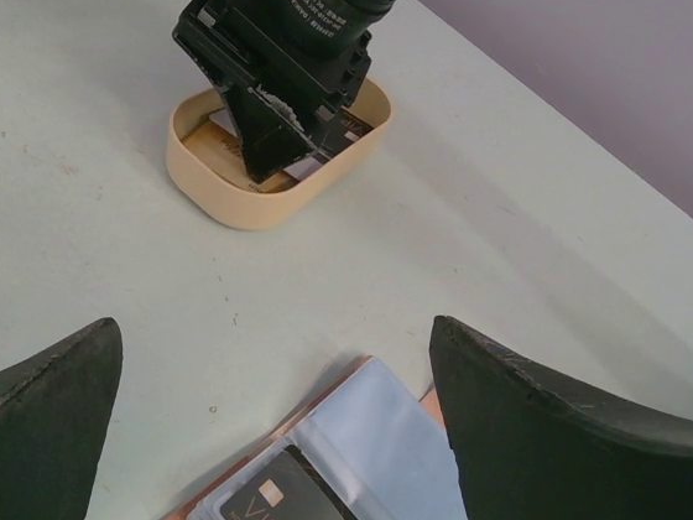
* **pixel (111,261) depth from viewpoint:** 30.9 cm
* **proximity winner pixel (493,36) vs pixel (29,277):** Pixel (29,277)
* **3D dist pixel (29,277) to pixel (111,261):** 4.7 cm
